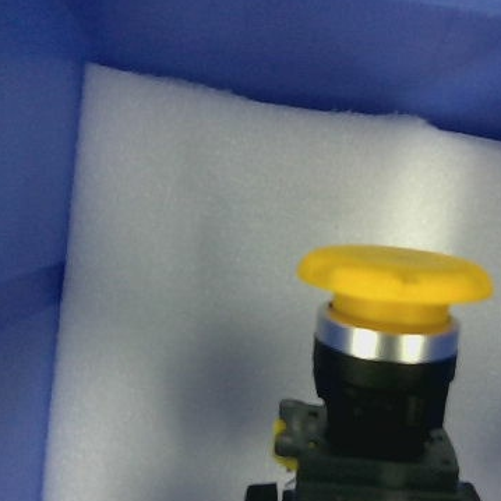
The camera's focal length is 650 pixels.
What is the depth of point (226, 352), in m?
0.179
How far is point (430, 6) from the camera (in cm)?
13.3
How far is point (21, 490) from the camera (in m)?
0.172
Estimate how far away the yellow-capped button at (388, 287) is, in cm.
13.4
